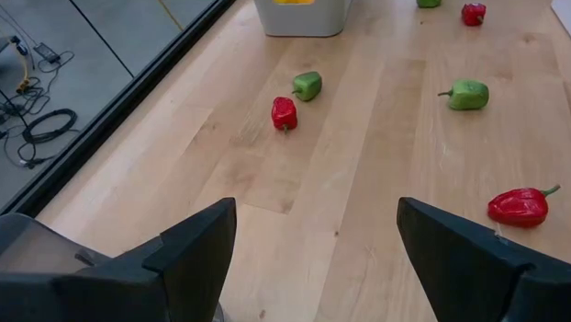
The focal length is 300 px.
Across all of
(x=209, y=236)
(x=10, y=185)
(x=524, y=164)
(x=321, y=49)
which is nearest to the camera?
(x=209, y=236)

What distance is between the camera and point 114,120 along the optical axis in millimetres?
380

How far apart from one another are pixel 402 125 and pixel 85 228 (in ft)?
1.098

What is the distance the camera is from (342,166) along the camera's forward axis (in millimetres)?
291

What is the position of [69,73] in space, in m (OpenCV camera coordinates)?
(-1.645, -0.667, 2.280)

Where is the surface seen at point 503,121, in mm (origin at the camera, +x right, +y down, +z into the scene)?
(221, -40, 296)

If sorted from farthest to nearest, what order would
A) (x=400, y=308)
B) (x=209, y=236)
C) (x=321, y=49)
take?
(x=321, y=49)
(x=400, y=308)
(x=209, y=236)

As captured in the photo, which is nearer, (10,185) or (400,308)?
(400,308)

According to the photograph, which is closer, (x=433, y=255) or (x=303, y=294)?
(x=433, y=255)

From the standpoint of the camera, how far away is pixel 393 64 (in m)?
0.378

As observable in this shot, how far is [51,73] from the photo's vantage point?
2.301 m

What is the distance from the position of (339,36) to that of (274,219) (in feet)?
1.005

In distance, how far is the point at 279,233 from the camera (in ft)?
0.844

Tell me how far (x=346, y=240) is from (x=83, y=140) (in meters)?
0.314

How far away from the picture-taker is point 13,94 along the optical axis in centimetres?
215.8

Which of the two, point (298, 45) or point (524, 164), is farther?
point (298, 45)

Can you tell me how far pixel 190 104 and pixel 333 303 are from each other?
293mm

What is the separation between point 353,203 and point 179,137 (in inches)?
8.47

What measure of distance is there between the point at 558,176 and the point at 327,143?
205 mm

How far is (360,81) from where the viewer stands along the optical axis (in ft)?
1.203

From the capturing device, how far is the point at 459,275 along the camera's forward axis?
0.072 meters

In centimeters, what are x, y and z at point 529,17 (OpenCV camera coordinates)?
(33.3, -19.5, 39.9)

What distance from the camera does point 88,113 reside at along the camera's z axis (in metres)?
1.909
